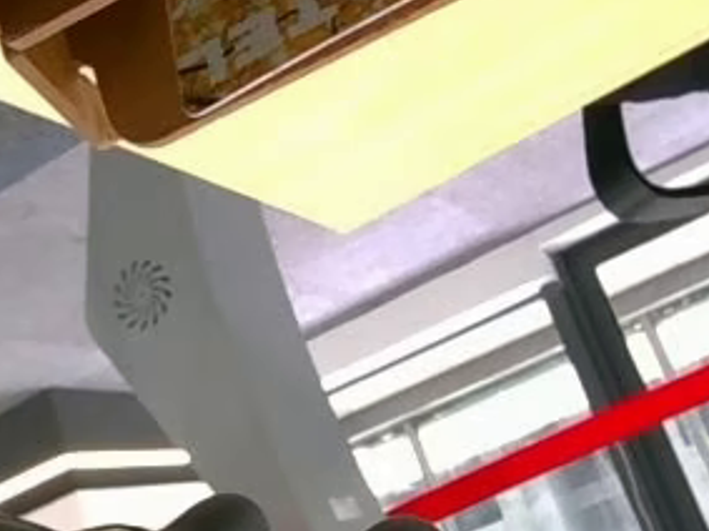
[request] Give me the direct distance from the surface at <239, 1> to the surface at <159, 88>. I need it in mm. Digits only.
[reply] 46
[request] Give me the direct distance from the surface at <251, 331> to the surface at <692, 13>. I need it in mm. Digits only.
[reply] 999
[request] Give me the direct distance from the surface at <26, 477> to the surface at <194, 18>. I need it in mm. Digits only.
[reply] 3493
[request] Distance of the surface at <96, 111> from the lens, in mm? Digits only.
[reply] 239
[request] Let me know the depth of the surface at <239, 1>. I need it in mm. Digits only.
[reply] 193
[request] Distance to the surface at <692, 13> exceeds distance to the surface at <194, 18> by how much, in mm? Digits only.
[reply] 432
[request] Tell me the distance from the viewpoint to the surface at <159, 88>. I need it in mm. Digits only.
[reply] 233
